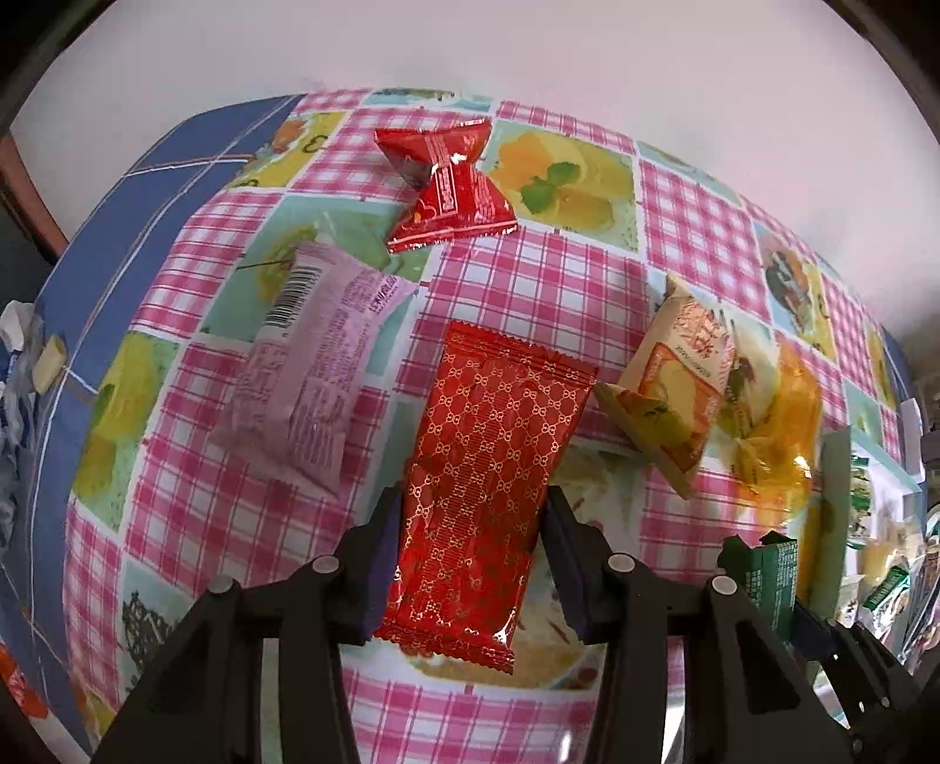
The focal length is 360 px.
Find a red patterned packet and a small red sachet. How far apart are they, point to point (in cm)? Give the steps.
Red patterned packet: at (500, 417), depth ≈ 12.3 cm
Small red sachet: at (458, 203), depth ≈ 16.8 cm
Difference across the image ≈ 11.0 cm
Depth difference = 16.8 - 12.3 = 4.5 cm
Straight-line distance = √(difference across the image² + depth difference²) = √(11.0² + 4.5²) = 11.9 cm
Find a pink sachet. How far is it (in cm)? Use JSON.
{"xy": [285, 417], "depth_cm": 11.4}
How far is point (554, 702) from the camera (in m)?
0.116
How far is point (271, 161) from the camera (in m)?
0.212
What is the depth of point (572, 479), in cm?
15.2
